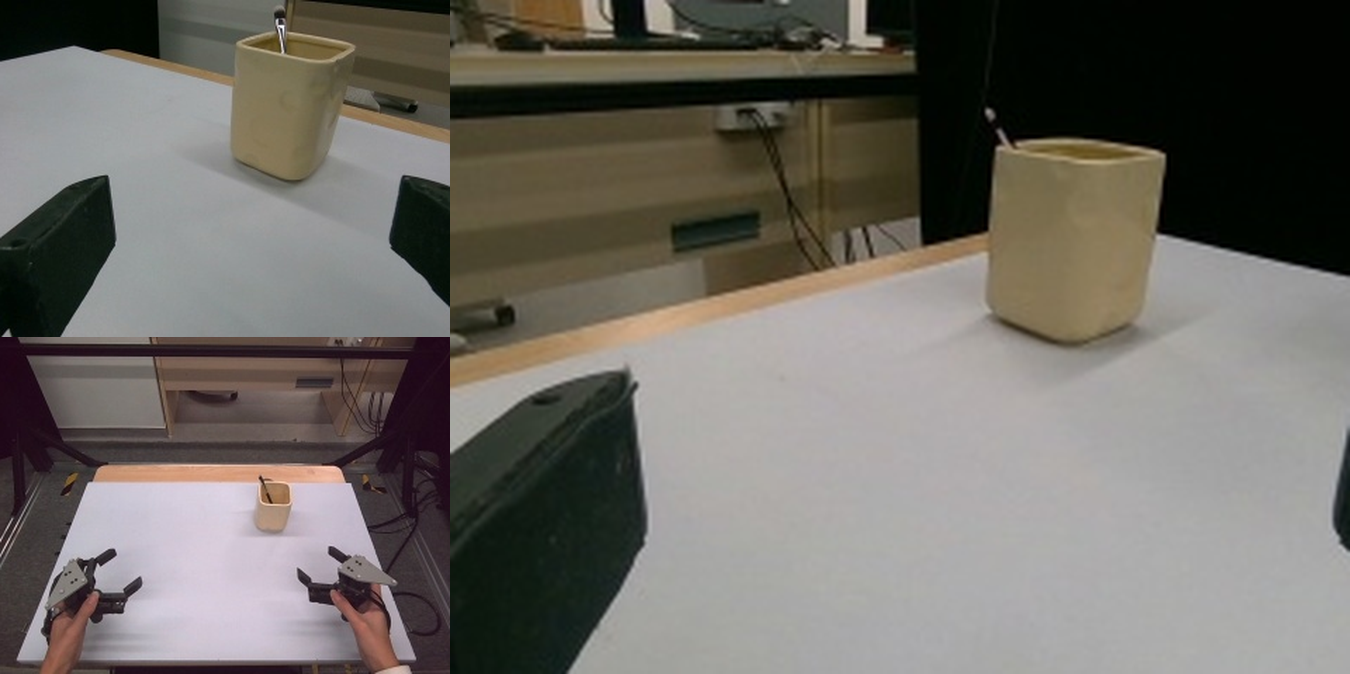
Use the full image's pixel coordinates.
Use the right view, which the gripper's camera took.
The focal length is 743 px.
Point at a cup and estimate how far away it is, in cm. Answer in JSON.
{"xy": [1071, 236], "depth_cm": 41.3}
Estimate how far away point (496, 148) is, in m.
1.262
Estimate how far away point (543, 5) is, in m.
1.871
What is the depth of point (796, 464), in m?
0.320
